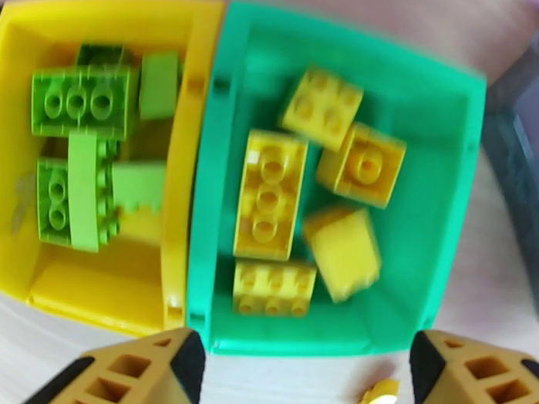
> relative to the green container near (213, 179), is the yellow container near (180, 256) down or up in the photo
down
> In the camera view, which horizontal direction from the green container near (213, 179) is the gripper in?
right
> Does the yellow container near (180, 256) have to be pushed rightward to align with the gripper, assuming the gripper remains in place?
yep
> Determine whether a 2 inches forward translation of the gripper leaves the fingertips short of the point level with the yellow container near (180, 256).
nope
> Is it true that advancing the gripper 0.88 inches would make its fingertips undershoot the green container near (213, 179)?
yep
